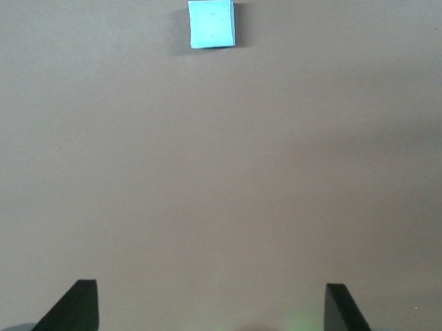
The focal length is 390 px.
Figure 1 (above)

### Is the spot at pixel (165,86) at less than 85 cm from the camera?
Yes.

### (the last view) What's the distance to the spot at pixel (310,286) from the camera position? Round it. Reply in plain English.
That's 70 cm.

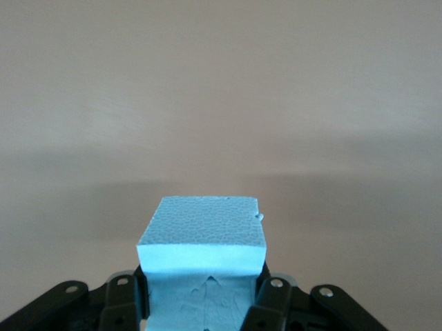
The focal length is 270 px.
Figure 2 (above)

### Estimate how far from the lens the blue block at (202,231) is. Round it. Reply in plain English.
13 cm from the camera.

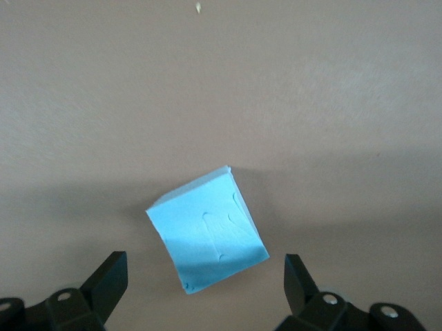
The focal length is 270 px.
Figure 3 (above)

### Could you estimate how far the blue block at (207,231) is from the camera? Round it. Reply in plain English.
Maybe 16 cm.

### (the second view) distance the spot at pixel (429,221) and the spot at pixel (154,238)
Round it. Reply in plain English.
About 38 cm.

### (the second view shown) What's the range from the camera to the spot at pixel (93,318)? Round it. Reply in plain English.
Somewhere near 10 cm.

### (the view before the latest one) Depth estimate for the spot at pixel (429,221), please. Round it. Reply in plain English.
Around 35 cm.

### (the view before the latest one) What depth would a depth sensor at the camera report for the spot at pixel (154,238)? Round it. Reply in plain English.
It's 12 cm away.

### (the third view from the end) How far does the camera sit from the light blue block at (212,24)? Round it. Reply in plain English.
52 cm, roughly.

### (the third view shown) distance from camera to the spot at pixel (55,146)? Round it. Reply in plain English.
21 cm.

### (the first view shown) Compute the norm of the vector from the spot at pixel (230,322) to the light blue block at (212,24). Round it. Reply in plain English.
54 cm or so.

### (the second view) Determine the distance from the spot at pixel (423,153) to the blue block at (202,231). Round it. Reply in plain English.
approx 34 cm

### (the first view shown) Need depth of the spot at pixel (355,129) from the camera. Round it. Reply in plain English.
About 61 cm.

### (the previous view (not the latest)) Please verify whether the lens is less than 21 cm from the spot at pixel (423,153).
No.

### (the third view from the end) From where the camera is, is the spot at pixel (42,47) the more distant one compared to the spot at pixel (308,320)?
No.

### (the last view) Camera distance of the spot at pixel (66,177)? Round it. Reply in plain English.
Around 21 cm.

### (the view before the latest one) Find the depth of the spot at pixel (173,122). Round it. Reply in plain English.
About 34 cm.

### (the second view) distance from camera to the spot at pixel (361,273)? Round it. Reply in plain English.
The depth is 36 cm.

